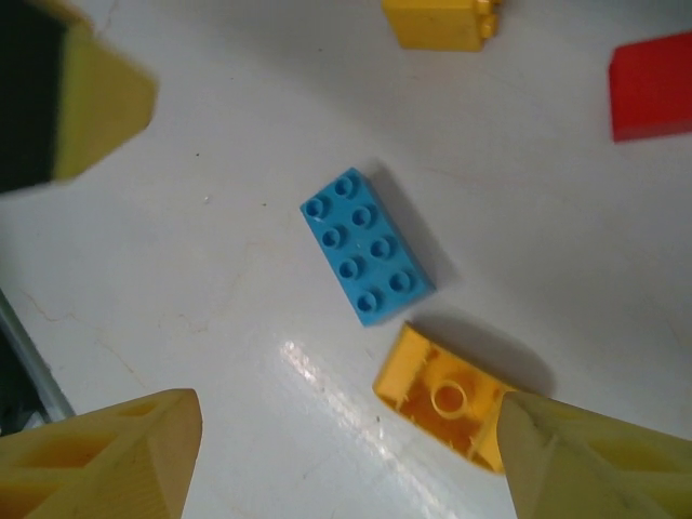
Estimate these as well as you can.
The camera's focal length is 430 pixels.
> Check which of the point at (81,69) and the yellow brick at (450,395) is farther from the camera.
yellow brick at (450,395)
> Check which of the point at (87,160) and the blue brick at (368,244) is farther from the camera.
blue brick at (368,244)
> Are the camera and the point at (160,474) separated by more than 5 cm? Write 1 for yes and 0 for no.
1
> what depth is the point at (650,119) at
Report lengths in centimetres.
14.7
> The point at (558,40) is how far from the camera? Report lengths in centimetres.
17.6
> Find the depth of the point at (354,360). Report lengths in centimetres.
19.8
